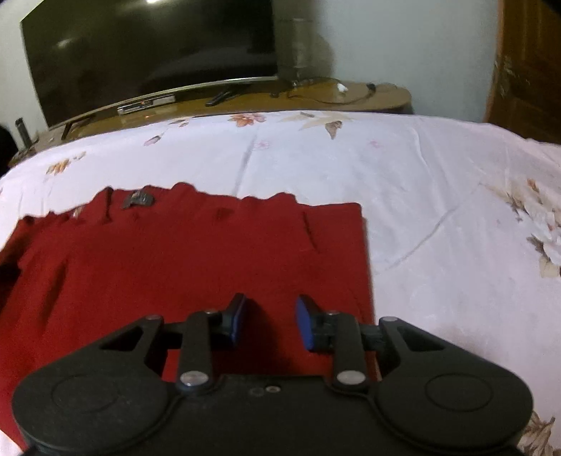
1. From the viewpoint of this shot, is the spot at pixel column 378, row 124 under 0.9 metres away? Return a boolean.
True
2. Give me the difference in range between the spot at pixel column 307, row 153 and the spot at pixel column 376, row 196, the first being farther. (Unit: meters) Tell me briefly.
Just about 0.07 metres.
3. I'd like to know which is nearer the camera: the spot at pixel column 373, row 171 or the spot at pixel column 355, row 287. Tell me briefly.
the spot at pixel column 355, row 287
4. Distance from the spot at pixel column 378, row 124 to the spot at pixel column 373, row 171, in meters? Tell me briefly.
Somewhere around 0.16 metres.
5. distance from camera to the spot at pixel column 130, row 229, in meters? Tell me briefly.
Approximately 0.21 metres.
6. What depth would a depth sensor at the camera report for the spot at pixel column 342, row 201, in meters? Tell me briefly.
Approximately 0.26 metres.
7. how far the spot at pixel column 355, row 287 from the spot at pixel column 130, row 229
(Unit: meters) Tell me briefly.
They're about 0.19 metres apart.
